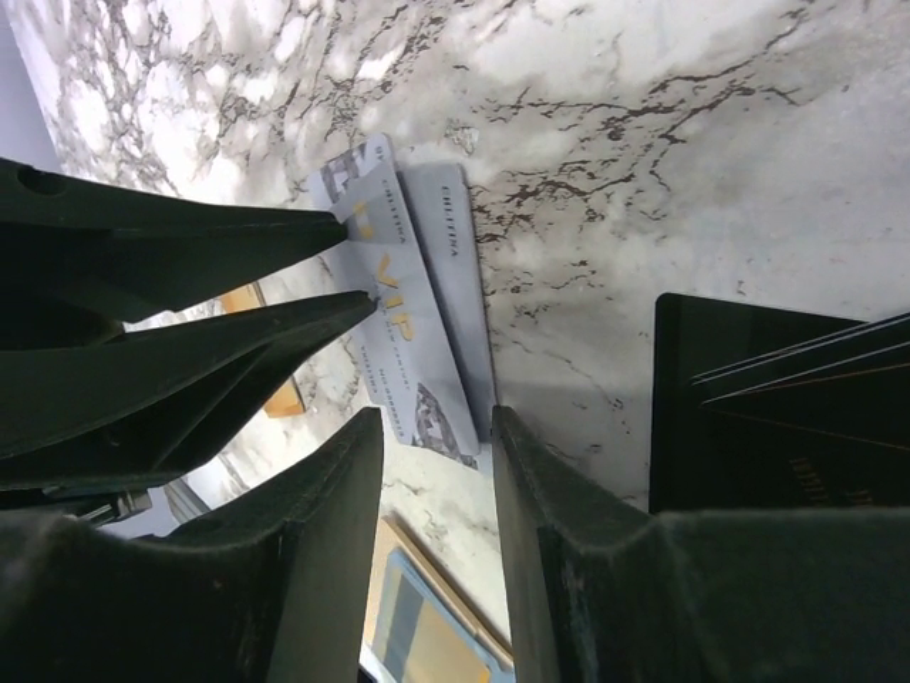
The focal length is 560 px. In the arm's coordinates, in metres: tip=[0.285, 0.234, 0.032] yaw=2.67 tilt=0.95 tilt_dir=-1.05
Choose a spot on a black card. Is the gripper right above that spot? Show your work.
Black card: at (740, 399)
Going straight down, the gripper lands at: (484, 396)
Offset right in the image: about 0.068 m
Offset up in the image: about 0.028 m
Image right, in the arm's axes = (cos(yaw), sin(yaw)) = (cos(2.67), sin(2.67)) = (-0.891, 0.454)
Image up, in the arm's axes = (-sin(yaw), cos(yaw)) = (-0.454, -0.891)
Move = offset right * image right + offset up * image up = 0.068 * (-0.891, 0.454) + 0.028 * (-0.454, -0.891) = (-0.073, 0.006) m
Target = tip + move = (0.285, 0.234) + (-0.073, 0.006) = (0.212, 0.240) m
Distance to move = sqrt((-0.073)^2 + 0.006^2) = 0.073 m
Lined up (within 0.02 m)? 0.073 >= 0.02, so no
